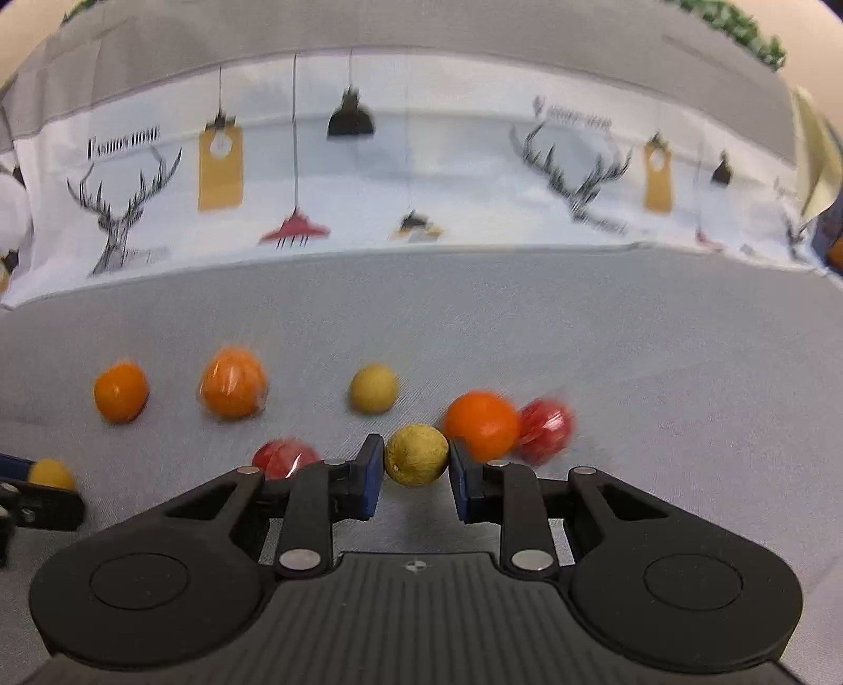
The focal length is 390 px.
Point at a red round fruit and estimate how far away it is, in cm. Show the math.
Position in the image: (546, 419)
Endpoints: (543, 463), (549, 398)
Apparent size = √((549 − 543)² + (463 − 398)²) = 65 px
Real size ≈ 3.3 cm
Depth = focal length × real size ÷ apparent size = 390 × 3.3 ÷ 65 = 19.8 cm
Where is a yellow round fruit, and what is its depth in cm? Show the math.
Position in the image: (417, 448)
Endpoints: (416, 423), (416, 486)
Apparent size = 486 − 423 = 63 px
Real size ≈ 2.2 cm
Depth = focal length × real size ÷ apparent size = 390 × 2.2 ÷ 63 = 13.6 cm
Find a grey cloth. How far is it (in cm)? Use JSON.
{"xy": [701, 372], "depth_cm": 24.2}
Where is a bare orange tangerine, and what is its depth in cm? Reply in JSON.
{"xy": [121, 389], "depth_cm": 18.9}
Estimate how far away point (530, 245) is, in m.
0.404
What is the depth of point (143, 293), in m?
0.316
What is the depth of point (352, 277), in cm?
33.5
